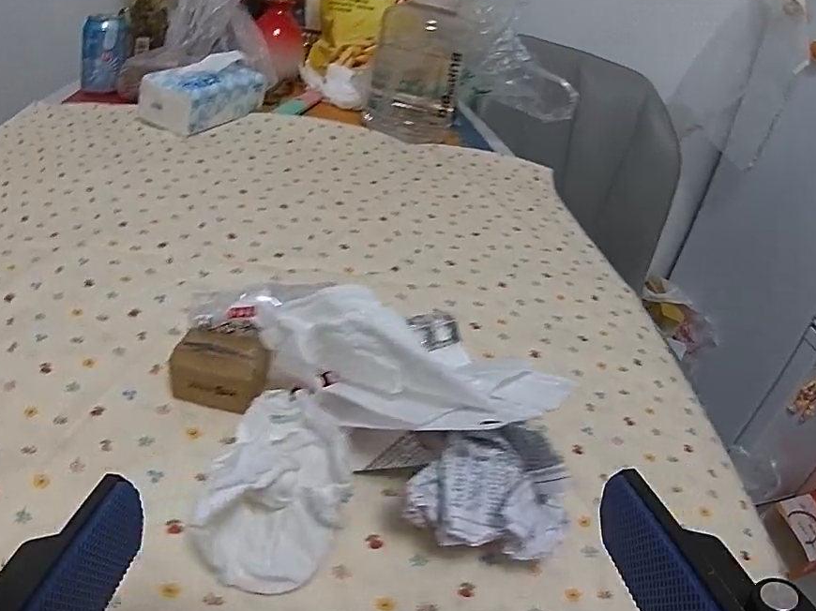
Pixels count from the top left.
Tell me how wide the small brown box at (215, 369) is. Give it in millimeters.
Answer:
50 mm
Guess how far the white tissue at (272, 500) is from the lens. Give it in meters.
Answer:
0.22 m
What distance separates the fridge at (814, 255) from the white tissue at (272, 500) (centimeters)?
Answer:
124 cm
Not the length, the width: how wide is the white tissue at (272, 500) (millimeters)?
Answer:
55 mm
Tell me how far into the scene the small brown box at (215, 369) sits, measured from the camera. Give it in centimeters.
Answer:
28 cm
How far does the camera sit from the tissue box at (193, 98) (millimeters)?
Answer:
579 mm
